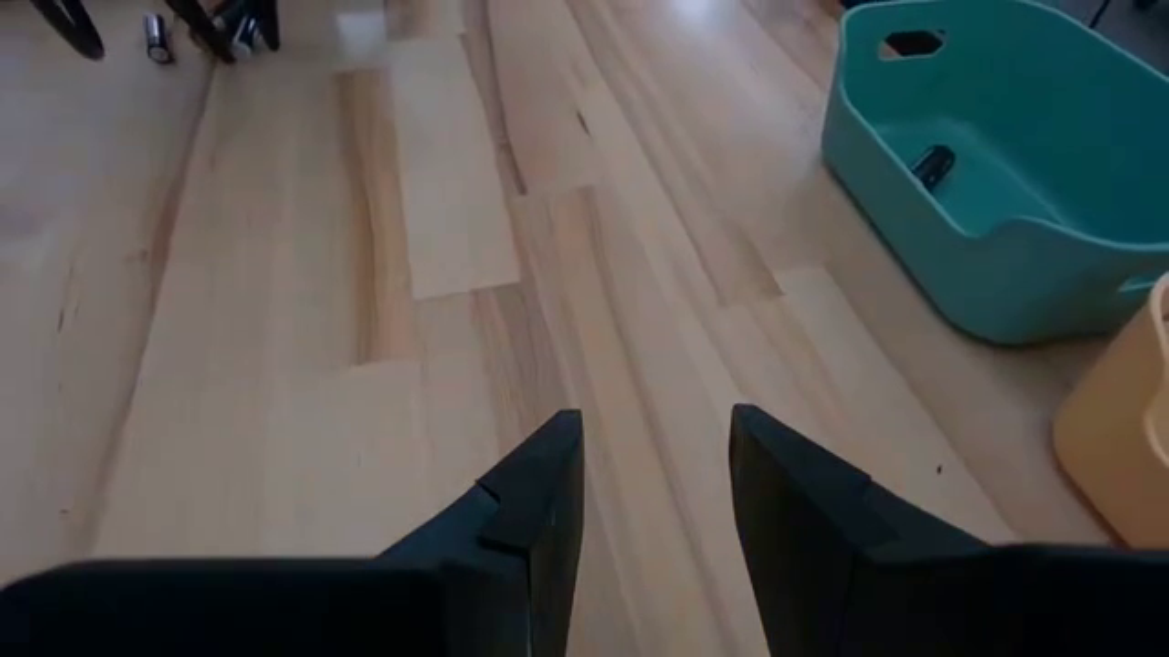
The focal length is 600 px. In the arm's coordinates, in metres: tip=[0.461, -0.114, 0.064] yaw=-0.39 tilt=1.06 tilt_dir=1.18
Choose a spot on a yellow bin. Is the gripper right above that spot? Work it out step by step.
Yellow bin: pixel (1115, 411)
Spot straight below the gripper: (625, 565)
Offset right in the image ~ 0.129 m
Offset up in the image ~ 0.029 m
Image right, in the arm's axes = (cos(yaw), sin(yaw)) = (cos(-0.39), sin(-0.39)) = (0.925, -0.380)
Image up, in the arm's axes = (-sin(yaw), cos(yaw)) = (0.380, 0.925)
Move = offset right * image right + offset up * image up = 0.129 * (0.925, -0.380) + 0.029 * (0.380, 0.925) = (0.130, -0.022) m
New position = tip + move = (0.461, -0.114) + (0.130, -0.022) = (0.591, -0.136) m
Distance to move = sqrt(0.130**2 + (-0.022)**2) = 0.132 m
Lined up (within 0.02 m)? 0.132 >= 0.02, so no
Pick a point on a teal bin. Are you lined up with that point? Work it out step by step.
Teal bin: pixel (1029, 247)
Spot straight below the gripper: (625, 565)
Offset right in the image ~ 0.119 m
Offset up in the image ~ 0.076 m
Image right, in the arm's axes = (cos(yaw), sin(yaw)) = (cos(-0.39), sin(-0.39)) = (0.925, -0.380)
Image up, in the arm's axes = (-sin(yaw), cos(yaw)) = (0.380, 0.925)
Move = offset right * image right + offset up * image up = 0.119 * (0.925, -0.380) + 0.076 * (0.380, 0.925) = (0.139, 0.025) m
New position = tip + move = (0.461, -0.114) + (0.139, 0.025) = (0.600, -0.089) m
Distance to move = sqrt(0.139**2 + 0.025**2) = 0.141 m
Lined up (within 0.02 m)? 0.141 >= 0.02, so no
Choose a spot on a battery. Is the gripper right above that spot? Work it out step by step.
Battery: pixel (159, 53)
Spot straight below the gripper: (625, 565)
Offset right in the image ~ -0.248 m
Offset up in the image ~ 0.268 m
Image right, in the arm's axes = (cos(yaw), sin(yaw)) = (cos(-0.39), sin(-0.39)) = (0.925, -0.380)
Image up, in the arm's axes = (-sin(yaw), cos(yaw)) = (0.380, 0.925)
Move = offset right * image right + offset up * image up = -0.248 * (0.925, -0.380) + 0.268 * (0.380, 0.925) = (-0.128, 0.342) m
New position = tip + move = (0.461, -0.114) + (-0.128, 0.342) = (0.333, 0.228) m
Distance to move = sqrt((-0.128)**2 + 0.342**2) = 0.365 m
Lined up (within 0.02 m)? 0.365 >= 0.02, so no
